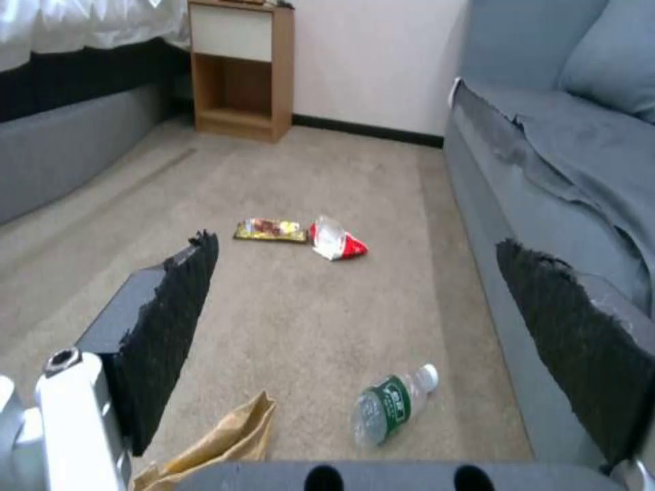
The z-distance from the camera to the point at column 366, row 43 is 64.2 inches.
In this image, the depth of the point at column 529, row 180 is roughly 23.3 inches.
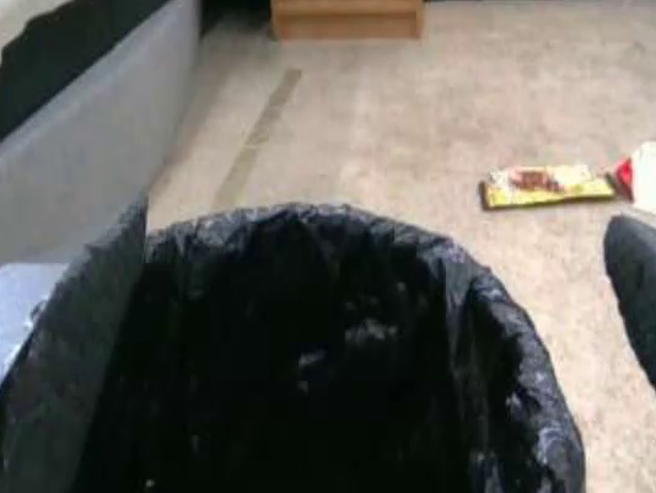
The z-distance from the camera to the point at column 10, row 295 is 4.0 inches.
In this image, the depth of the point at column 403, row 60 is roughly 57.0 inches.
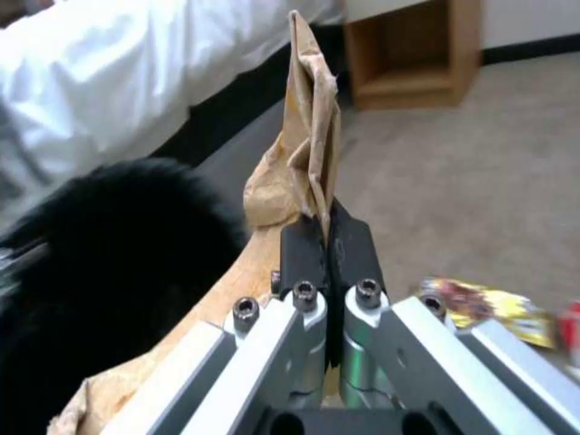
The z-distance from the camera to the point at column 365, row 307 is 3.4 inches.
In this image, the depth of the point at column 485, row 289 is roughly 19.6 inches.
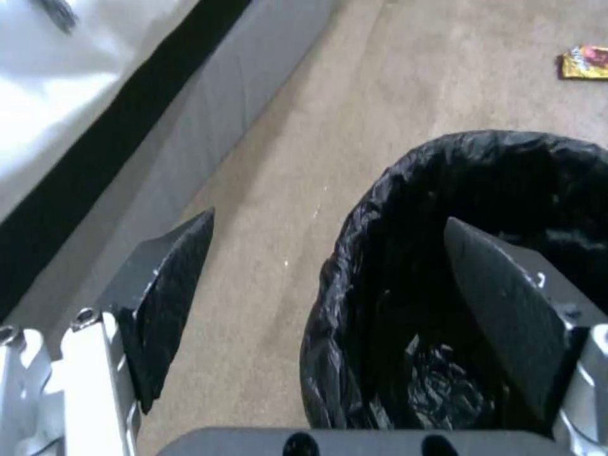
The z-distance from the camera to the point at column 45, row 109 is 8.9 inches.
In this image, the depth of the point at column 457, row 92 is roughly 26.8 inches.
